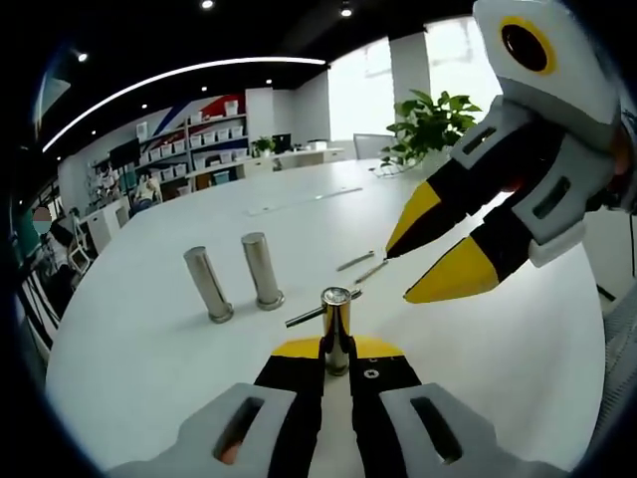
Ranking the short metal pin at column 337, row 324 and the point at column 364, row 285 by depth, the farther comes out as the point at column 364, row 285.
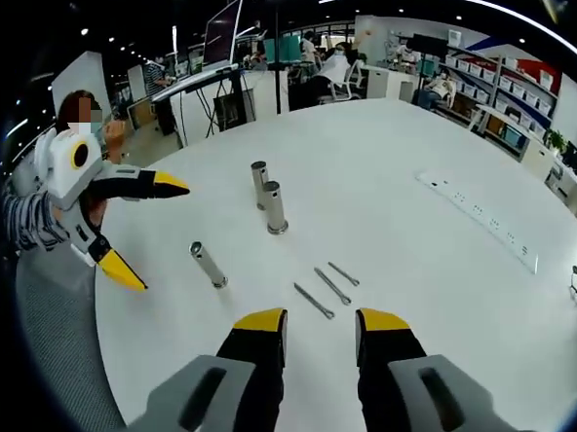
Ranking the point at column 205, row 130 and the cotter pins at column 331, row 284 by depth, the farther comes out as the point at column 205, row 130.
